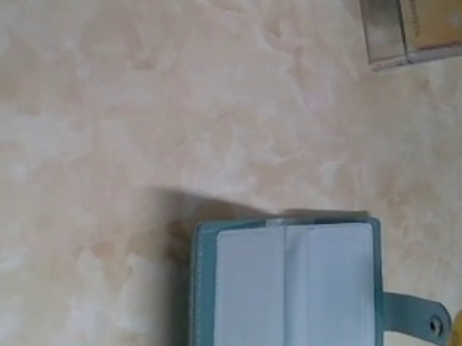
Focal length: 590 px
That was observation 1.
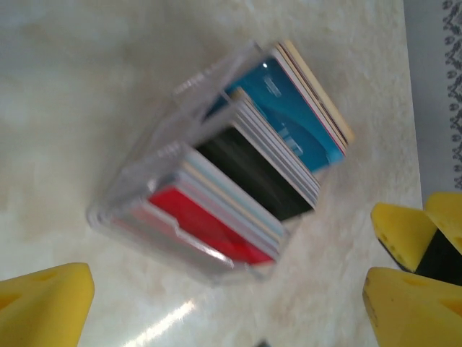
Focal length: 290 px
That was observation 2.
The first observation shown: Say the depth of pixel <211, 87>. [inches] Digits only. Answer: 10.4
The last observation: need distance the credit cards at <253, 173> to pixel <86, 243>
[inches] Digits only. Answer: 3.9
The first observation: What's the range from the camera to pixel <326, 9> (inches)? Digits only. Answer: 12.9
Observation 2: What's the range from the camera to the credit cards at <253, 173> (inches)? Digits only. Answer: 6.1
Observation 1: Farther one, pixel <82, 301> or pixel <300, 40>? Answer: pixel <300, 40>
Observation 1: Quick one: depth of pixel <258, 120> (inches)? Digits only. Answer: 11.3
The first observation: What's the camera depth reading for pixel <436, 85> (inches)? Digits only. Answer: 16.4
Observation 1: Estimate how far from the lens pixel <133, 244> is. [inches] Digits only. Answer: 9.1
